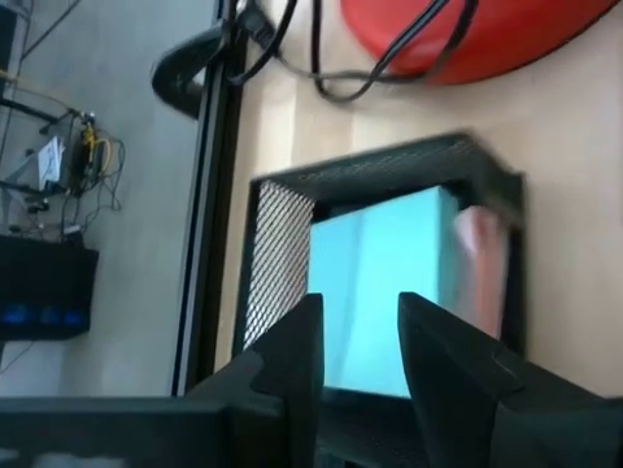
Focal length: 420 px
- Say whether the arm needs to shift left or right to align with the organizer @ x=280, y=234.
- Left
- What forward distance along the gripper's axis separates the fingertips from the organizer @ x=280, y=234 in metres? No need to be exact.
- 0.09 m
